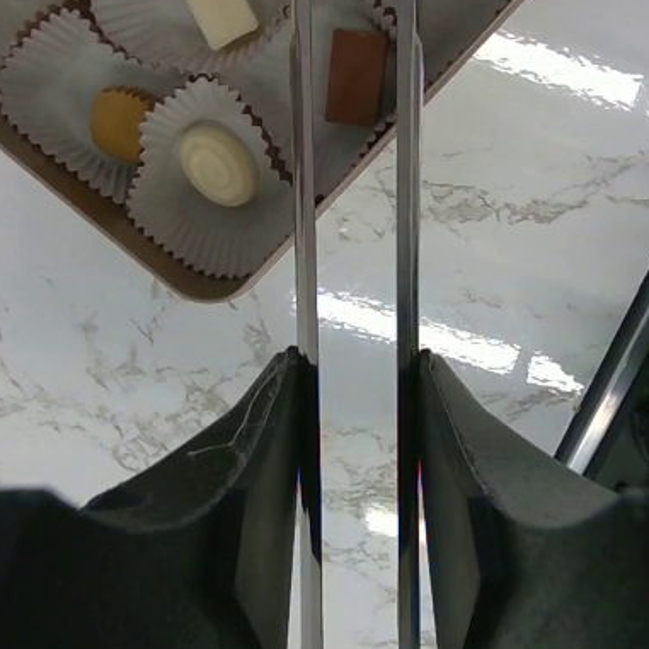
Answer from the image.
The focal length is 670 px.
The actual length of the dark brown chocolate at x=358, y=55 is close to 1.4 inches.
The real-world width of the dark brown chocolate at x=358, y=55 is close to 0.8 inches.
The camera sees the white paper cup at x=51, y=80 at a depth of 10.8 inches.
